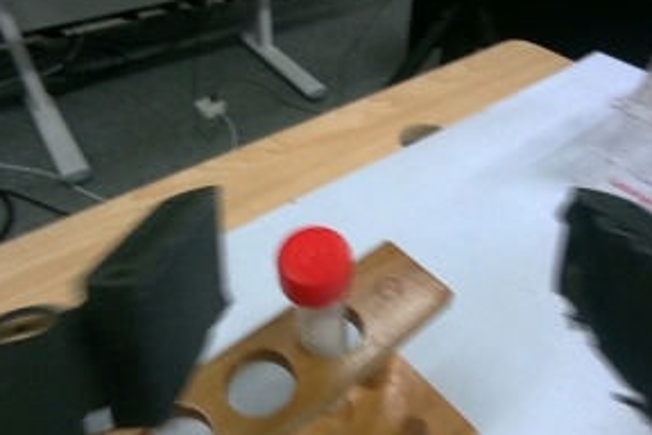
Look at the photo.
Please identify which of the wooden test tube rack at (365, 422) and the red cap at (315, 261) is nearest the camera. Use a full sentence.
In this photo, of the wooden test tube rack at (365, 422) and the red cap at (315, 261), the one closer to the camera is the red cap.
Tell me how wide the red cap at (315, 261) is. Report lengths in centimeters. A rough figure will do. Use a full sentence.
Edge to edge, the red cap at (315, 261) spans 2 cm.
